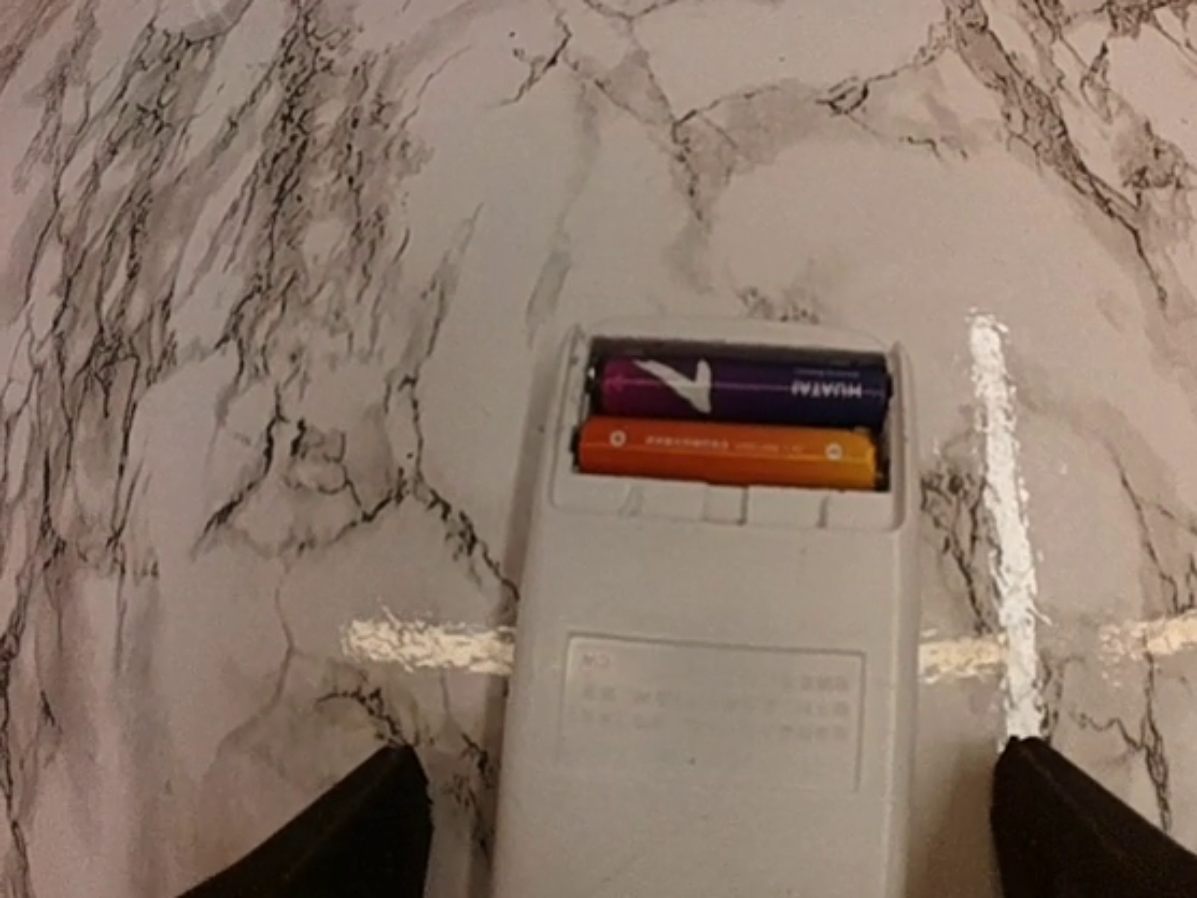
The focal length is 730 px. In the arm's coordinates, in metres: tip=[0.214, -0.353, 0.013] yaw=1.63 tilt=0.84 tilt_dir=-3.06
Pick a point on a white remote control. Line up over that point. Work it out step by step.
White remote control: at (711, 679)
Where the gripper would land: (709, 792)
Gap right in the picture ≈ 0.001 m
Gap up in the picture ≈ 0.016 m
Picture right, in the arm's axes = (cos(yaw), sin(yaw)) = (cos(1.63), sin(1.63)) = (-0.059, 0.998)
Picture up, in the arm's axes = (-sin(yaw), cos(yaw)) = (-0.998, -0.059)
Move = gap right × picture right + gap up × picture up = 0.001 × (-0.059, 0.998) + 0.016 × (-0.998, -0.059) = (-0.016, 0.000) m
Target = tip + move = (0.214, -0.353) + (-0.016, 0.000) = (0.198, -0.353) m
Distance to move = √((-0.016)² + 0.000²) = 0.016 m
Lined up to begin with (within 0.02 m)? 0.016 < 0.02, so yes
